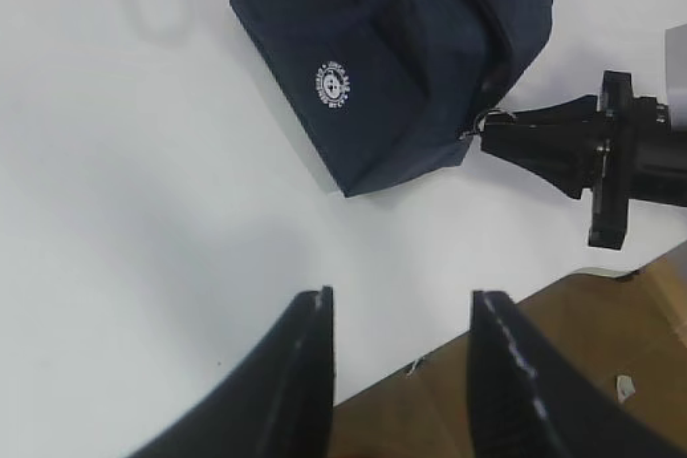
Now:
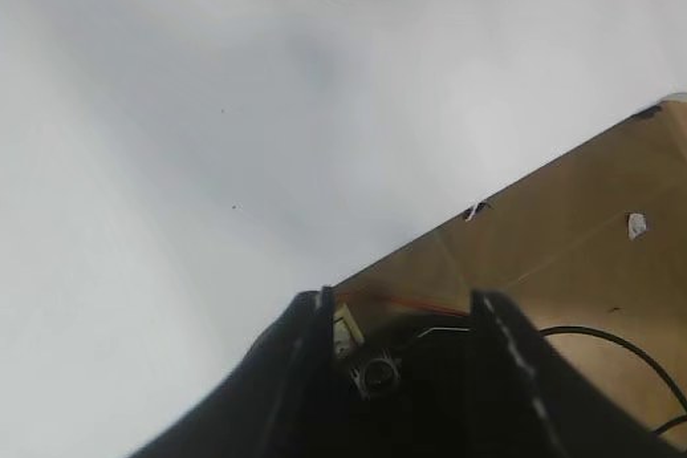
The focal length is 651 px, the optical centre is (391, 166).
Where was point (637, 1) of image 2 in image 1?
[550, 189]
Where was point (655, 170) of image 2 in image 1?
[639, 331]
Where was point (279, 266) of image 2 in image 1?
hidden
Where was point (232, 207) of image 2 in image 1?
[215, 359]
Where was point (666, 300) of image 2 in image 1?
out of view
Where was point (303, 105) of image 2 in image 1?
[276, 275]
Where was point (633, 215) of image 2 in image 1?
[620, 377]
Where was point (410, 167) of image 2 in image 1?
[362, 325]
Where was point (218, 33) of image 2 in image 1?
[213, 221]
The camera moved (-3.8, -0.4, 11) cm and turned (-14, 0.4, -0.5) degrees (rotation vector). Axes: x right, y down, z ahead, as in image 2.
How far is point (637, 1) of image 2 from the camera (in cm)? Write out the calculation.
Match in image 1: (550, 189)
Lens distortion: small
With the camera's turn undone = (550, 189) rotated by (14, -0.4, 0.5) degrees = (549, 29)
Shift in x = 549 - 637 = -88 px
Pixels from centre = 549 - 391 = 158 px
Depth = (focal length × move right - pixels from centre × move ahead) / shift = (651 × (-3.8) - 158 × 11) / (-88) = (-2473.8 - 1738) / (-88) = -4211.8 / (-88) = 47.9 cm
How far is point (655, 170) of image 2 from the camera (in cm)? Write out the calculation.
Match in image 1: (639, 331)
Lens distortion: small
With the camera's turn undone = (639, 331) rotated by (14, -0.4, 0.5) degrees = (625, 170)
Shift in x = 625 - 655 = -30 px
Pixels from centre = 625 - 391 = 234 px
Depth = (focal length × move right - pixels from centre × move ahead) / shift = (651 × (-3.8) - 234 × 11) / (-30) = (-2473.8 - 2574) / (-30) = -5047.8 / (-30) = 168.3 cm
